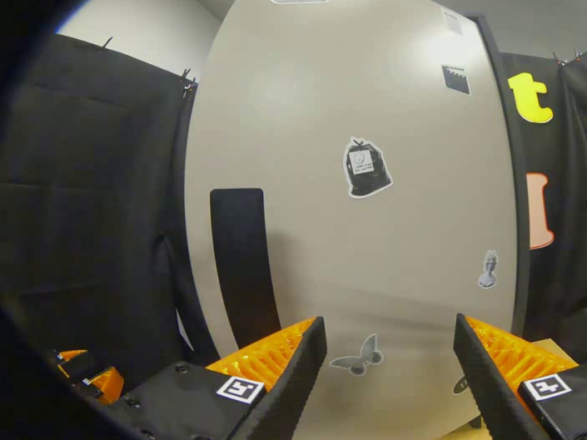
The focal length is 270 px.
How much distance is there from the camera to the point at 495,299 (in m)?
0.237

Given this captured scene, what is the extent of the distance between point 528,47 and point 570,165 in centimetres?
67.4

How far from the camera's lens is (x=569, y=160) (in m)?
0.538

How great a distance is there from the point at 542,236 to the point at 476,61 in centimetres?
77.2

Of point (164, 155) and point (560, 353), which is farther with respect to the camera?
point (164, 155)

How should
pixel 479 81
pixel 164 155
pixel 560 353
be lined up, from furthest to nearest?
pixel 164 155
pixel 560 353
pixel 479 81

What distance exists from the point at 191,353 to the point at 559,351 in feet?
4.673

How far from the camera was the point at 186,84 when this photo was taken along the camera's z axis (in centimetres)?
104.6

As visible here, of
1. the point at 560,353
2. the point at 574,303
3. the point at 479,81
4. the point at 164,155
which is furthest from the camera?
the point at 164,155

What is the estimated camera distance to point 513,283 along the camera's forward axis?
0.241m

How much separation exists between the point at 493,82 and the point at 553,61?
1008 millimetres

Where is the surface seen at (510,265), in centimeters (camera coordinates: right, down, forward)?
(25.7, 7.0, 24.0)

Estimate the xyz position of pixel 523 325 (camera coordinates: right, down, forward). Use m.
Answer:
(0.289, 0.175, 0.233)

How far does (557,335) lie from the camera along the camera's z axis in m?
0.535

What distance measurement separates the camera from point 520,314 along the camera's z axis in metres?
0.234

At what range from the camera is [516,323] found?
0.237 m

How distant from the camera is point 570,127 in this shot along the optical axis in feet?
1.707

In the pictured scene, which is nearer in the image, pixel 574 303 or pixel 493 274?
pixel 493 274

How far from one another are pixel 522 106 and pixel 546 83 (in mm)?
214

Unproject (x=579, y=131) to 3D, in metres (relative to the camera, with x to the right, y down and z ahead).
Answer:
(1.011, -0.390, 0.492)

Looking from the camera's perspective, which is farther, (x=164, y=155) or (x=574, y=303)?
(x=164, y=155)

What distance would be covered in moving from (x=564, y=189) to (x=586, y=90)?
1.588ft

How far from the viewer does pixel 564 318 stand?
1.744 ft
